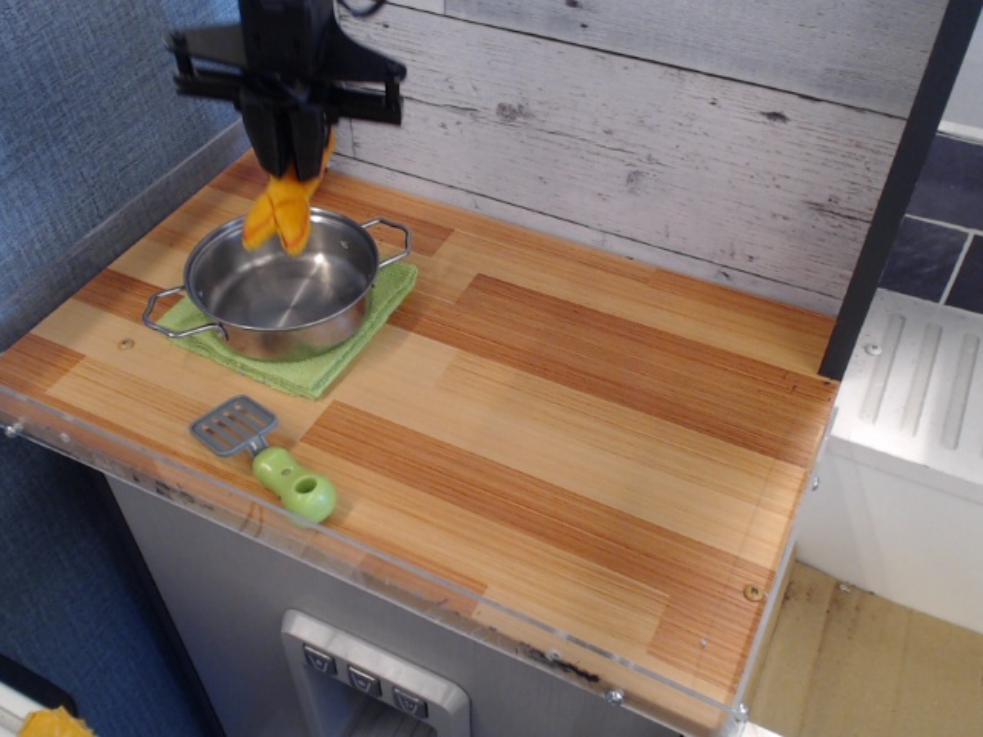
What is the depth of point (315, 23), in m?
0.38
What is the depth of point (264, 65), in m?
0.39
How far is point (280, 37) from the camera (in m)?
0.38
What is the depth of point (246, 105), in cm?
40.8
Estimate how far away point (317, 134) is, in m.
0.42
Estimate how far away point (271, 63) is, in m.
0.39
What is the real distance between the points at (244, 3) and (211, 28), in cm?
4.6
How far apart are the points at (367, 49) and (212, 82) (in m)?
0.07
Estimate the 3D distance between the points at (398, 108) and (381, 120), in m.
0.01
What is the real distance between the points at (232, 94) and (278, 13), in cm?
6.0
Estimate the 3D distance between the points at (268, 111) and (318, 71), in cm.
3.1
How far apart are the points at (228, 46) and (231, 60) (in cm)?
0.9
